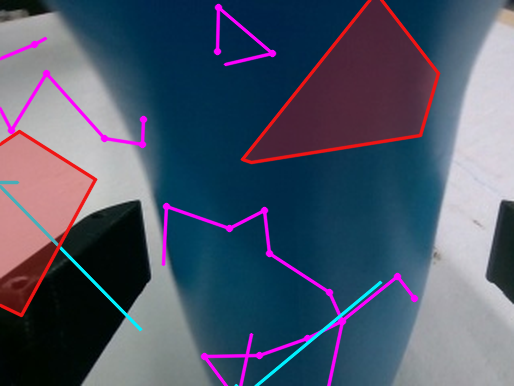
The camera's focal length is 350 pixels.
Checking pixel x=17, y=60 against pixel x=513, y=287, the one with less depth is pixel x=513, y=287.
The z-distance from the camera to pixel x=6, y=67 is 35.4 cm.
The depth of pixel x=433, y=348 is 12.6 cm.
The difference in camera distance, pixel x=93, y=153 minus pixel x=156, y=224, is 4.9 cm.
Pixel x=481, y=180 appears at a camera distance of 18.2 cm.
